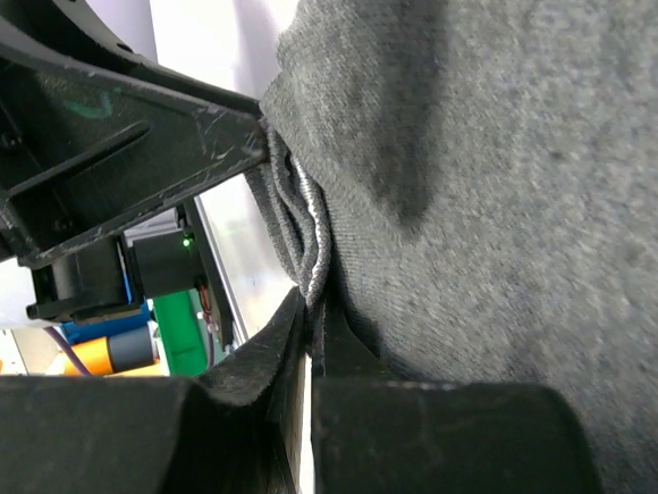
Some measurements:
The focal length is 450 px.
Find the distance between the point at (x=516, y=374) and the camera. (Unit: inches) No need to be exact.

3 inches

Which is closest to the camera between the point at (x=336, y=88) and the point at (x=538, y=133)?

the point at (x=538, y=133)

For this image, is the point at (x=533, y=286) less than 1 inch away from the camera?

no

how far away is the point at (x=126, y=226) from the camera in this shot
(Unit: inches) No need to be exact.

6 inches

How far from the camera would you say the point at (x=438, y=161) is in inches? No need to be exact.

3 inches

